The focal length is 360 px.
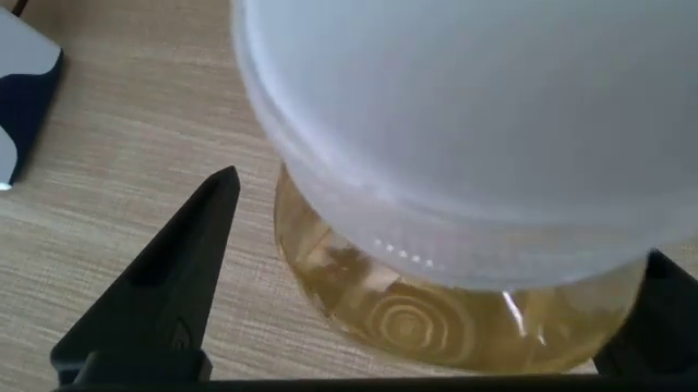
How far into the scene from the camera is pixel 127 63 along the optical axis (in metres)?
0.268

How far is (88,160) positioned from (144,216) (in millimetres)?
66

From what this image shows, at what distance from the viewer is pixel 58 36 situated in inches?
11.33

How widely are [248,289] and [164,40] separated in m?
0.204

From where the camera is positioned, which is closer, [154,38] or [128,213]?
[128,213]

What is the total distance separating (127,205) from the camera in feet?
0.747

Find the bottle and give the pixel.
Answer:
(437,316)

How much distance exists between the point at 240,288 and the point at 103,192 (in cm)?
12.0

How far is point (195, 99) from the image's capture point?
248mm

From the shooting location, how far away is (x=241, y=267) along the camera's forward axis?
0.669 feet

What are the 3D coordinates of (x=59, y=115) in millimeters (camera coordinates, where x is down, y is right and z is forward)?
(-59, -212, 259)

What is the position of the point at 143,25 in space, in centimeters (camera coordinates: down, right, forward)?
(-13.5, -16.2, 27.9)

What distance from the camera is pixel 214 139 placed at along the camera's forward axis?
0.234 metres

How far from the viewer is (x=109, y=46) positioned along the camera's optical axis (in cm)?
27.7

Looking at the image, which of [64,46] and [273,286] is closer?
[273,286]

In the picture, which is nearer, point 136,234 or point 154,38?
point 136,234

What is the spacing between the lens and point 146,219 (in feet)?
0.729

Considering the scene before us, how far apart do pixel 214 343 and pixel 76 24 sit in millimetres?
284
